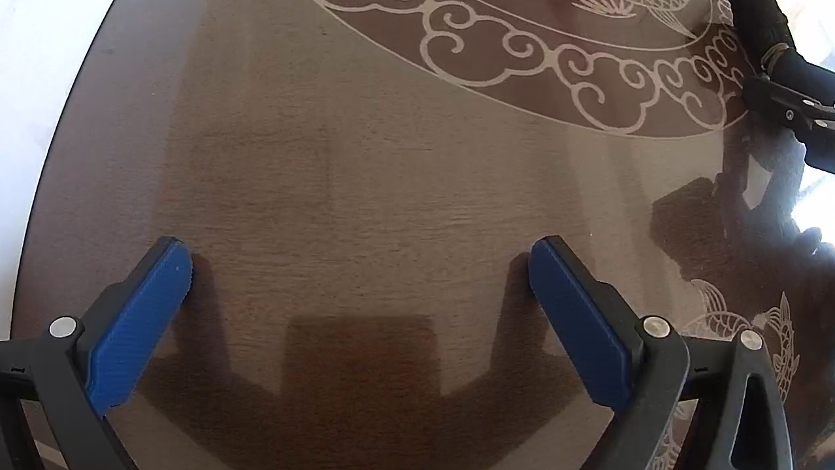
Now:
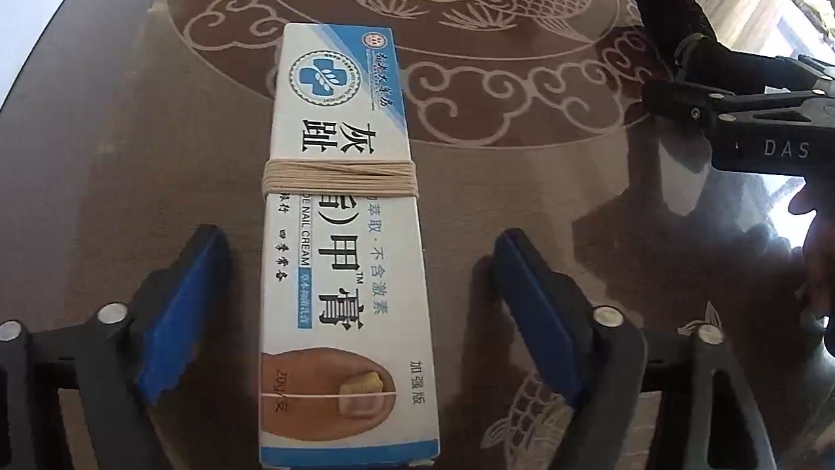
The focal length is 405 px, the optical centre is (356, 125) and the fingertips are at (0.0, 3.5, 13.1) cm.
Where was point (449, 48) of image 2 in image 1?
[586, 31]
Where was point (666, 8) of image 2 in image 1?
[758, 15]
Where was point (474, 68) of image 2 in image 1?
[610, 55]
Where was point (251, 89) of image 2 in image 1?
[405, 58]
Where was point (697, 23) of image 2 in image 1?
[782, 33]
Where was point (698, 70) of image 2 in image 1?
[782, 77]
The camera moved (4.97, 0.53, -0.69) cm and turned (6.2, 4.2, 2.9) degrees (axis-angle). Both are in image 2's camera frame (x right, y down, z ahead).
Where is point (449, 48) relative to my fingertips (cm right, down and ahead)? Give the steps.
In image 1: (586, 31)
Lens distortion: too large to triangulate
Depth by eye ≈ 18.0 cm
Right of the camera ≈ 4.2 cm
Down from the camera ≈ -3.6 cm
Offset = (right, down, depth) - fingertips = (4.2, -3.6, 18.0) - (0.0, 3.5, 13.1) = (4.2, -7.1, 4.9) cm
Would closing now pinch that exact spot? no
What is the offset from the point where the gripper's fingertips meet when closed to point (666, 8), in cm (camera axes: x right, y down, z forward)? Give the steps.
In image 1: (758, 15)
Lens distortion: too large to triangulate
Depth by eye ≈ 18.0 cm
Right of the camera ≈ 18.4 cm
Down from the camera ≈ -7.0 cm
Offset = (right, down, depth) - fingertips = (18.4, -7.0, 18.0) - (0.0, 3.5, 13.1) = (18.4, -10.5, 4.9) cm
Would closing now pinch that exact spot? no
